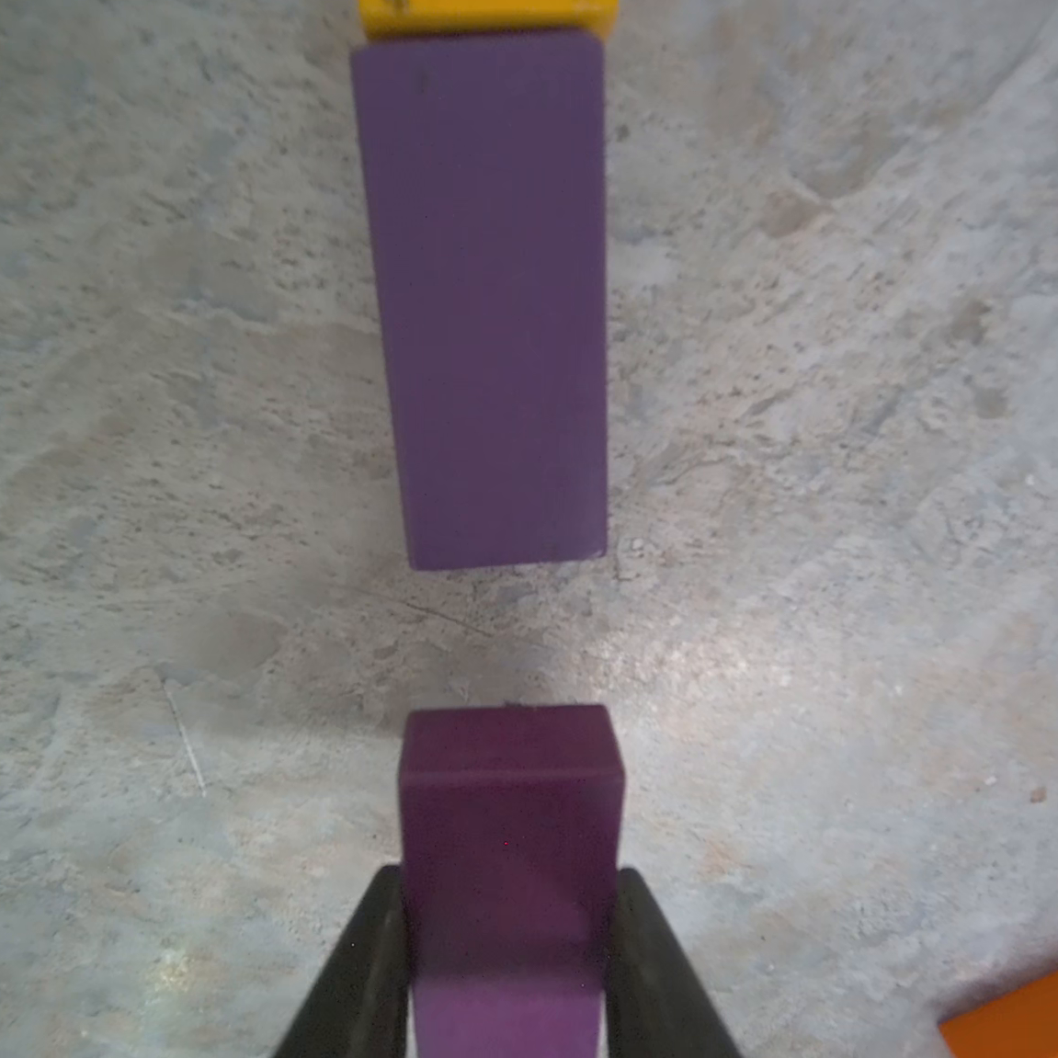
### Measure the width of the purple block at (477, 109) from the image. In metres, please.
0.028 metres.

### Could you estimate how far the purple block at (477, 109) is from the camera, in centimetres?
7.1 centimetres.

